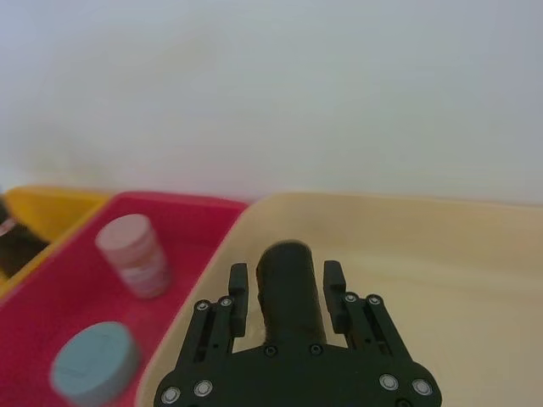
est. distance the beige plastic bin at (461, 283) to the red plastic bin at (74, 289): 0.391 m
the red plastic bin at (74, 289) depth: 0.348 m
